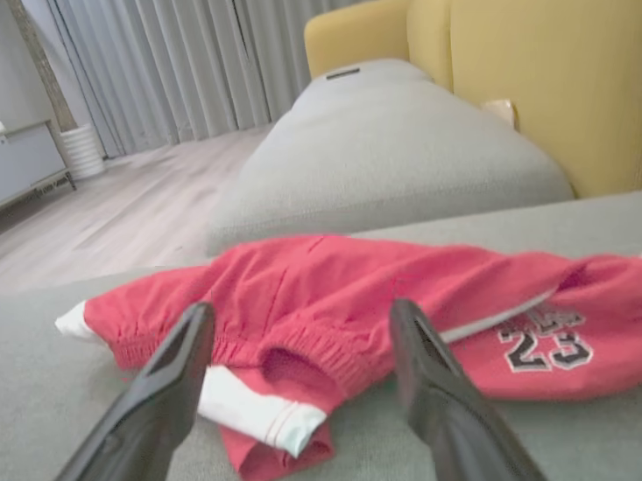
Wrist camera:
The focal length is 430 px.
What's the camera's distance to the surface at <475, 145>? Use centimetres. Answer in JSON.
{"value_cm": 71.1}
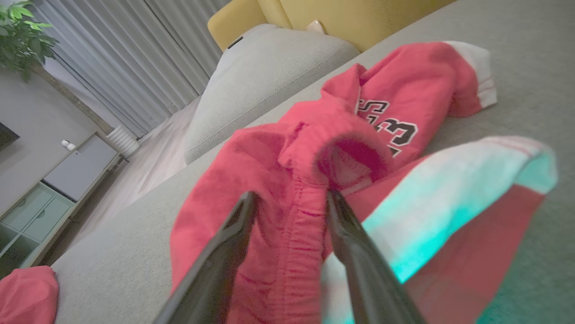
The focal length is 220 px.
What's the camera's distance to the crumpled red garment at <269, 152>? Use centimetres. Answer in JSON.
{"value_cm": 15.3}
